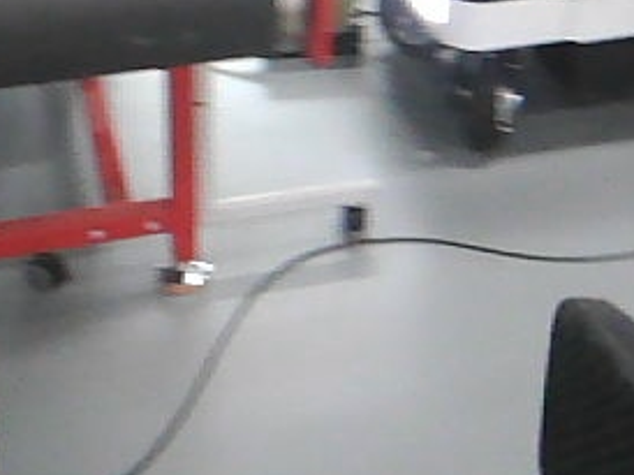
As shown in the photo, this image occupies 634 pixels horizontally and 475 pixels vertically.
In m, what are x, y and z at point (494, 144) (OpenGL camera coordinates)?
(0.304, 0.160, -1.977)

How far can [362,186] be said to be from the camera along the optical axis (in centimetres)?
180.5

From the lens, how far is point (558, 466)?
118 mm

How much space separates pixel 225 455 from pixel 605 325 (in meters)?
1.314

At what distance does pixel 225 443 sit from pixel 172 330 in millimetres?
212

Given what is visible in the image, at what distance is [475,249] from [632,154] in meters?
0.375

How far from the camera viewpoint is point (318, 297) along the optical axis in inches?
63.75

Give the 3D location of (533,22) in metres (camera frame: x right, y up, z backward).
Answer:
(0.371, 0.369, -1.951)

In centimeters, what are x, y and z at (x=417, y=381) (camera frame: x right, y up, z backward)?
(12.9, -18.3, -152.2)

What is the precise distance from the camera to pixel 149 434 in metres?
1.433

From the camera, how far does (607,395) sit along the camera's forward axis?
104 mm

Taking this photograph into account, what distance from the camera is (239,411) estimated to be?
144.9cm

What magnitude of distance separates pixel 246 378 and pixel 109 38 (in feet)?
2.185

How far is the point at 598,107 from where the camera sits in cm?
203.6

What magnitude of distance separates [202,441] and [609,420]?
1.341m

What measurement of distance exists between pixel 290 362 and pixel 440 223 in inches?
15.51

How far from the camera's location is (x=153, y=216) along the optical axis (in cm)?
160.6

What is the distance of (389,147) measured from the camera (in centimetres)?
195.6
